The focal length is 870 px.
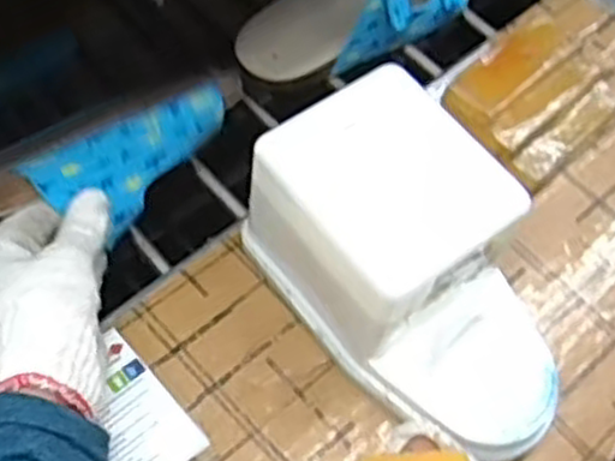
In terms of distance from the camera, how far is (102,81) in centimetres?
63.4

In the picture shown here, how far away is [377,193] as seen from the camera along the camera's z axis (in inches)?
16.81

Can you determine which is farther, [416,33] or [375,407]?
[416,33]

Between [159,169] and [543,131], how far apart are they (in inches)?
9.64

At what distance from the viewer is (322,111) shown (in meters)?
0.446

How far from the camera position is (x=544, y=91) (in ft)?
1.828

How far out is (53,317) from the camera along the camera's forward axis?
415mm

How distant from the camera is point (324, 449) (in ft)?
1.495

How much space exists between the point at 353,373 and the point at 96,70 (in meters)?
0.312

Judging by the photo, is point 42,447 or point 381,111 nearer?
point 42,447

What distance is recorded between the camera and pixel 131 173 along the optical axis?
1.697ft

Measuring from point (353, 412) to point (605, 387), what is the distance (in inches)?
5.62

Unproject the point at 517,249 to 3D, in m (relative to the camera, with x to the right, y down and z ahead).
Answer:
(0.124, 0.011, 0.521)

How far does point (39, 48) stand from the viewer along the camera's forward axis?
60.8 cm

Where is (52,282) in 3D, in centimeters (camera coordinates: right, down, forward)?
(-12.6, 2.6, 42.5)

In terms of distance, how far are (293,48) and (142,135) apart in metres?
0.178

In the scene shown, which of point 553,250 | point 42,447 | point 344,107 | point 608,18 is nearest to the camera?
point 42,447

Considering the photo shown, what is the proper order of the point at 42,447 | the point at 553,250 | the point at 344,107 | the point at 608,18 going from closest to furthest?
the point at 42,447 → the point at 344,107 → the point at 553,250 → the point at 608,18

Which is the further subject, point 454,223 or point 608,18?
point 608,18

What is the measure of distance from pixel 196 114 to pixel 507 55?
19.5 cm

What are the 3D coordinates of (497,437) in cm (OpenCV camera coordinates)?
(9.9, 10.7, 45.9)

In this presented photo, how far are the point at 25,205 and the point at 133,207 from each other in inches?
2.81

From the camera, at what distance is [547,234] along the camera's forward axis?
0.532m
